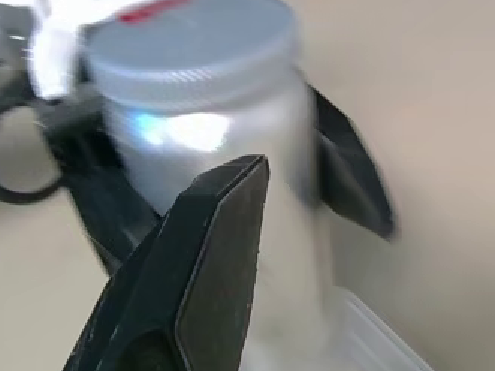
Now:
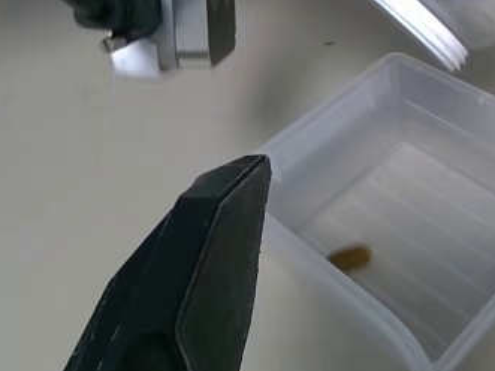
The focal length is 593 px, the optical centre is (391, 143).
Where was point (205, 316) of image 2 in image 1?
on the gripper
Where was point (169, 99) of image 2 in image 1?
hidden
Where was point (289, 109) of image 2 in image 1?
hidden
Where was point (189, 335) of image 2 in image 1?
on the gripper
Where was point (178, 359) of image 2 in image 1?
on the gripper
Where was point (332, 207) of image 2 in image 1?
out of view
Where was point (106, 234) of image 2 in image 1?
out of view
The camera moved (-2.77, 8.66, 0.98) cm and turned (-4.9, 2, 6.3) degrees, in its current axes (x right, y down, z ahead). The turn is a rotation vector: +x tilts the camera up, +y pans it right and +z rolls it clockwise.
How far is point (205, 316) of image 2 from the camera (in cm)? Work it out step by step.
Same point in image 1: it moves with the camera, so can't triangulate
Depth by eye ≈ 8.5 cm
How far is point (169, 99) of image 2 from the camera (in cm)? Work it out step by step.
Same point in image 1: hidden, so can't triangulate
Depth by eye ≈ 33.0 cm
